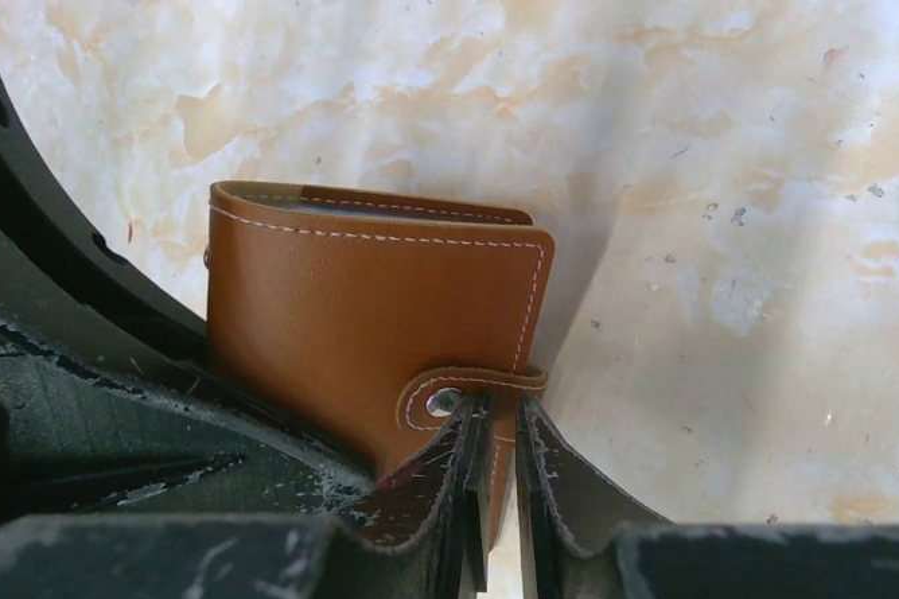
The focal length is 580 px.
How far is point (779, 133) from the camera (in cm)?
13.4
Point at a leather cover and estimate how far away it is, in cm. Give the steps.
Position in the image: (374, 299)
Opposite edges: (209, 338), (546, 380)
Size in pixels = √((546 − 209)² + (380 − 338)²) = 340 px
Physical size ≈ 8.1 cm
Distance = focal length × physical size / size in pixels = 580 × 8.1 / 340 = 13.8 cm
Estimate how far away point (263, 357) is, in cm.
12.8
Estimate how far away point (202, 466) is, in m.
0.127
